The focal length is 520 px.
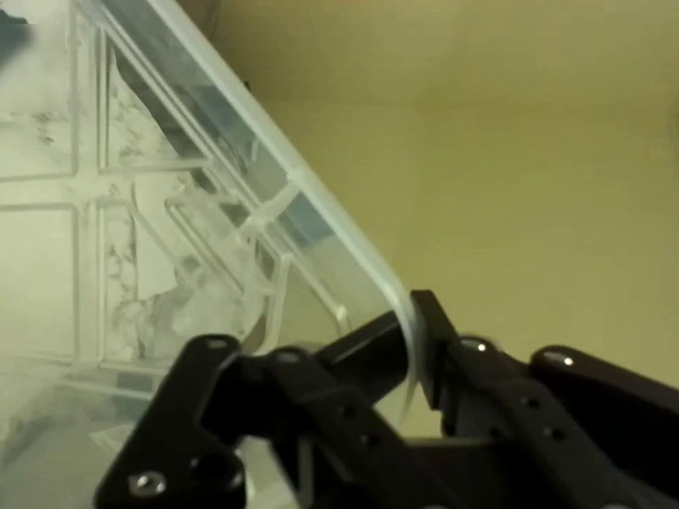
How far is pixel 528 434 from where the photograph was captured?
9.0 cm

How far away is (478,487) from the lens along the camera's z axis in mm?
75

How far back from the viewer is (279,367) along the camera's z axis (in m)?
0.117

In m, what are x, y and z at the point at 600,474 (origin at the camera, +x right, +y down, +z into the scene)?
(0.038, 0.032, 0.078)

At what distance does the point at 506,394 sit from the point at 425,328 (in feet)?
0.149

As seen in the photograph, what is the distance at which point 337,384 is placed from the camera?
0.111m

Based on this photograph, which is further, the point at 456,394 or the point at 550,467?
the point at 456,394

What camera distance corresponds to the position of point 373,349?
0.129 m

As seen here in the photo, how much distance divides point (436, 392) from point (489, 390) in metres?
0.011

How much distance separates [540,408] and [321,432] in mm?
40

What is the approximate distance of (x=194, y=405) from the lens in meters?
0.101

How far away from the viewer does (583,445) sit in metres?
0.087

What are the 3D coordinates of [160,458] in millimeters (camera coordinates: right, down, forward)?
(-30, 35, 87)

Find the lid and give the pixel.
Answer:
(21, 275)

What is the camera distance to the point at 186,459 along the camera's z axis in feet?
0.285

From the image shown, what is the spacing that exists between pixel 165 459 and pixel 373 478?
0.115 feet
